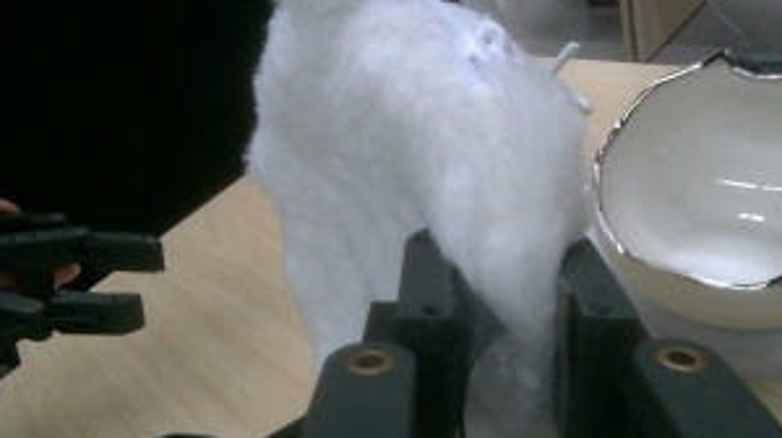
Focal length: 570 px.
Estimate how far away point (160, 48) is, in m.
0.792
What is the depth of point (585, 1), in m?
2.346
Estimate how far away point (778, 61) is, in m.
0.244
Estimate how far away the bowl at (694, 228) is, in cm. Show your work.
Real span ≈ 11.8 cm
Opposite edges: (758, 50), (758, 327)
Span in pixels = 327 − 50 = 277 px
Distance = focal length × real span ÷ span in pixels = 570 × 11.8 ÷ 277 = 24.3 cm
